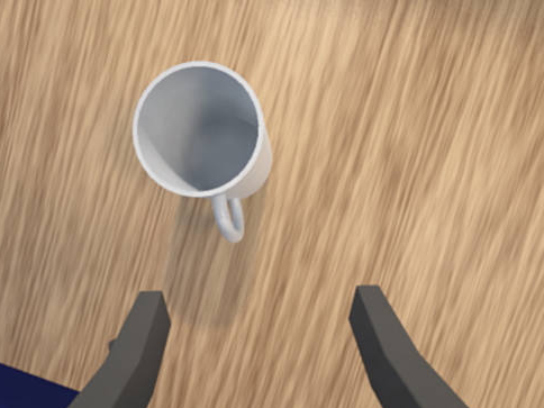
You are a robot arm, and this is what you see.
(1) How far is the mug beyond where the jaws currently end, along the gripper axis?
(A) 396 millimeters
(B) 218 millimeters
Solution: (B) 218 millimeters
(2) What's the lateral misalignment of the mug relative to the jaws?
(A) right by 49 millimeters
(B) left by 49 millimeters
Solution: (B) left by 49 millimeters
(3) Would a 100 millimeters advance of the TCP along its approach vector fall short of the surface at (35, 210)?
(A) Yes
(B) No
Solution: (A) Yes
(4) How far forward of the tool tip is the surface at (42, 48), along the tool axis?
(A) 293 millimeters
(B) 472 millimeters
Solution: (A) 293 millimeters
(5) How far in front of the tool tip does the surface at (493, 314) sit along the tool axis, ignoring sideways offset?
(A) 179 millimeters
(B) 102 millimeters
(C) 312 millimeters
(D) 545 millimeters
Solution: (B) 102 millimeters
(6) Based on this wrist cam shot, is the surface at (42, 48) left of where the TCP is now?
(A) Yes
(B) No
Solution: (A) Yes
